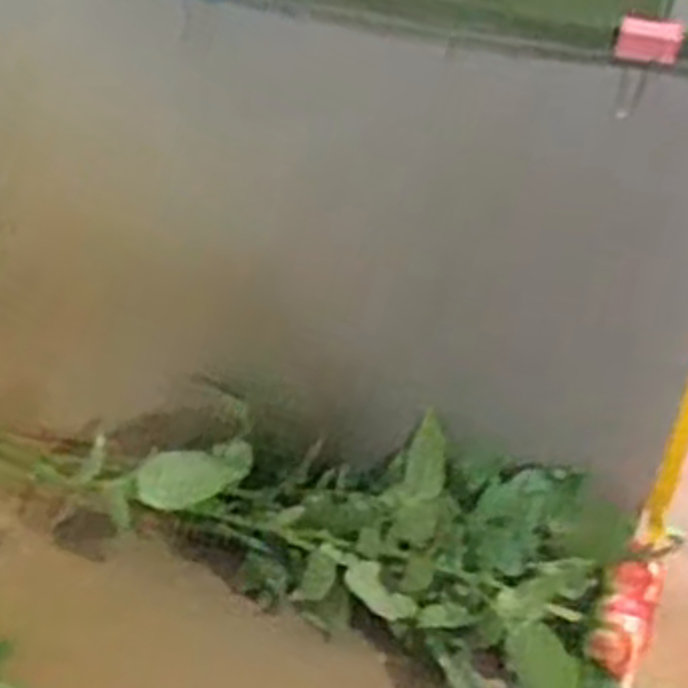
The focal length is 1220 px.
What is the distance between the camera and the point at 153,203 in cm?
85.2

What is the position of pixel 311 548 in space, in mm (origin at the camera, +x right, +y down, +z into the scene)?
(-22, 140, 830)

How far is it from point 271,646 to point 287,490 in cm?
11.7

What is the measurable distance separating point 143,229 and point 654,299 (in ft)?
1.20

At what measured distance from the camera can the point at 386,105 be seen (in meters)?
0.75

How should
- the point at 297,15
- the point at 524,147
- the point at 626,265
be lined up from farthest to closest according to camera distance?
the point at 626,265
the point at 524,147
the point at 297,15

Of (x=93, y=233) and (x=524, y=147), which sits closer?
(x=524, y=147)

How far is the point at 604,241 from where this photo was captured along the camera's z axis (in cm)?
84.0

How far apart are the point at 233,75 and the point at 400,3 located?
0.406ft

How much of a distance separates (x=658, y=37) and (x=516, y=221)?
185 mm

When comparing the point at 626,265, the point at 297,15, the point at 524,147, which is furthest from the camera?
the point at 626,265

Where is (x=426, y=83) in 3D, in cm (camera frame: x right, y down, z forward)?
(4.8, -15.4, 72.9)

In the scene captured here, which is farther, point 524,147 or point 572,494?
point 572,494

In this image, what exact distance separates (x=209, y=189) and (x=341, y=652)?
0.32 meters

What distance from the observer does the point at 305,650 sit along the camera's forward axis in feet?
2.62

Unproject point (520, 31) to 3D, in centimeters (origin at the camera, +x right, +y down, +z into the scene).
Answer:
(9.8, -17.3, 68.9)

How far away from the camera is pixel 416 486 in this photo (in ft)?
2.79

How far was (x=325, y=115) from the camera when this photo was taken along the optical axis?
769 mm

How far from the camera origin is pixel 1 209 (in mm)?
854

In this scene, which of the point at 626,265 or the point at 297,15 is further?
the point at 626,265

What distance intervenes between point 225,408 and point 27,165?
0.22 metres

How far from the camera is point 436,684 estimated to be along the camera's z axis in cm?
78.4

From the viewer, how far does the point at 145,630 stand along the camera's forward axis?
31.50 inches
